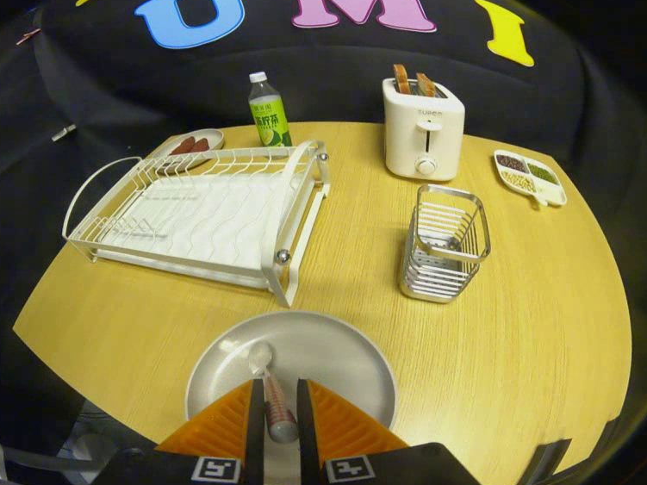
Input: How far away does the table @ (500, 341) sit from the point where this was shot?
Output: 9.3 in
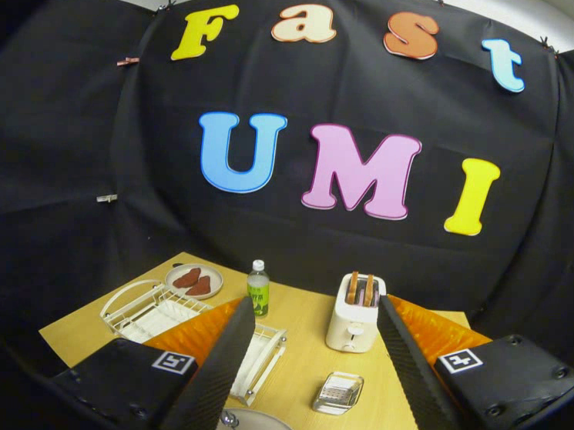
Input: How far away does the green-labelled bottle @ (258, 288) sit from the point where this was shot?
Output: 24.9 in
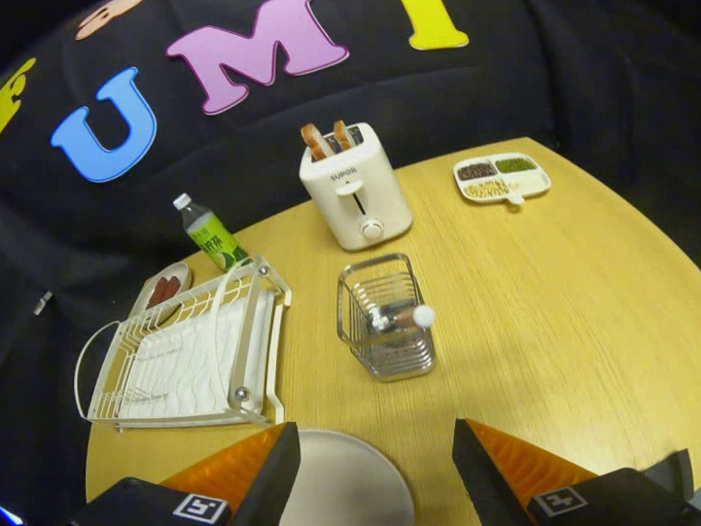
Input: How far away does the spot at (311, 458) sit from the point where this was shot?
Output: 10.0 in
